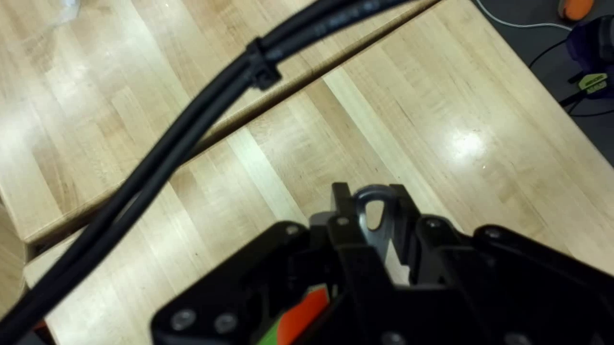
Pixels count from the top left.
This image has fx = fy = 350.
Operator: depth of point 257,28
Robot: I'd say 41.2 cm.
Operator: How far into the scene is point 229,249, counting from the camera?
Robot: 37.7 cm from the camera.
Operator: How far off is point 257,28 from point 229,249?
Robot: 25.4 cm
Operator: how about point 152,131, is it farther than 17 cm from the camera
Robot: Yes
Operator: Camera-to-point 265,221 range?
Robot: Maybe 38.0 cm.
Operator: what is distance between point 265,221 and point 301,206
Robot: Roughly 4.2 cm.
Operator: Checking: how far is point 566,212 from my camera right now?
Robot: Maybe 37.6 cm.
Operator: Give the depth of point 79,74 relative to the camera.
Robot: About 41.3 cm from the camera.
